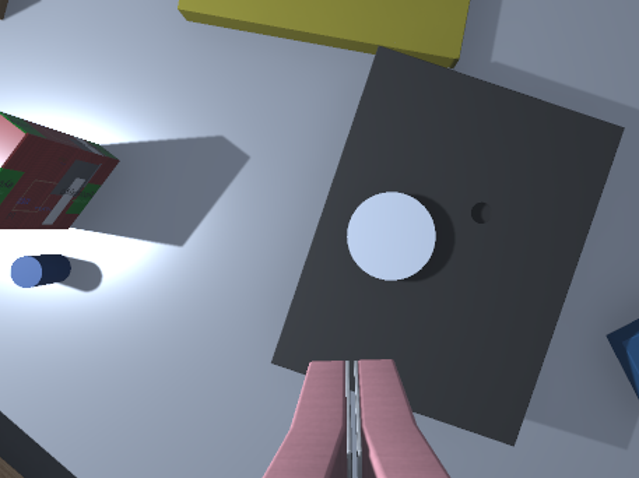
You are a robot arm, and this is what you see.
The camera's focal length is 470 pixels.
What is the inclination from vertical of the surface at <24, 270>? 90 degrees.
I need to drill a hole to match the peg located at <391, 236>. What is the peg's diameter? 1.9 inches.
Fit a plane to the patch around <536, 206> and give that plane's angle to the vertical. 90 degrees.
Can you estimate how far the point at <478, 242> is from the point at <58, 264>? 10.8 inches.
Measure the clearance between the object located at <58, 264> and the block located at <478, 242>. 6.2 inches.
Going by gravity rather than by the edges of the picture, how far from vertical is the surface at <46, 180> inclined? 0 degrees.
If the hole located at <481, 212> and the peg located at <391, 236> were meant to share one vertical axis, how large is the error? 2.1 inches.
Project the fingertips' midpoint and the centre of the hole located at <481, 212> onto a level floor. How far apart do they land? 3.4 inches.
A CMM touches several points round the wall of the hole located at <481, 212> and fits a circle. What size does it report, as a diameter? 0.5 inches.
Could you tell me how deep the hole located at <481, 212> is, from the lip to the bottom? 0.2 inches.
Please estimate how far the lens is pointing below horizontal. 86 degrees.
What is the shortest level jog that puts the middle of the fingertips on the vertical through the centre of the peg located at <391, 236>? 1.6 inches.
